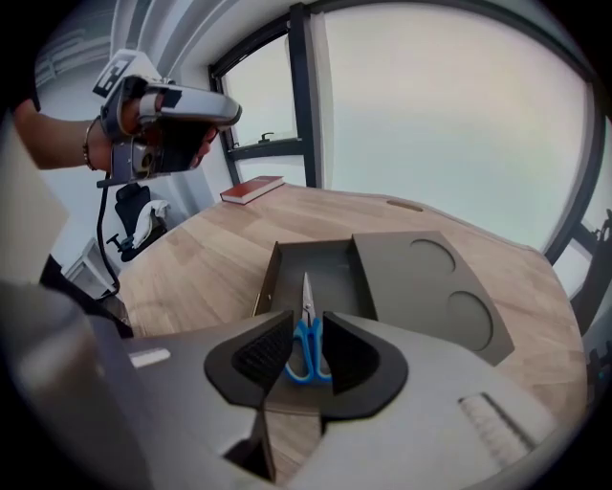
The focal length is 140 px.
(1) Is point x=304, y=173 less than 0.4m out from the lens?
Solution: no
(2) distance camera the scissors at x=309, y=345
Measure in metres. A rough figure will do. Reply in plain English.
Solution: From the viewpoint of this photo, the scissors at x=309, y=345 is 0.16m away.
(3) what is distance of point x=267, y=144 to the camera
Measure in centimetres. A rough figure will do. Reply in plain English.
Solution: The range from the camera to point x=267, y=144 is 87cm.
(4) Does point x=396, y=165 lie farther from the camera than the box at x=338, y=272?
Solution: yes
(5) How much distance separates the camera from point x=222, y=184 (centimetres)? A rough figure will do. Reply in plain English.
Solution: Looking through the camera, point x=222, y=184 is about 111cm away.
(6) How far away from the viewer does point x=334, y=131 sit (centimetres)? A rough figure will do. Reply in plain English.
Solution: Looking through the camera, point x=334, y=131 is about 70cm away.
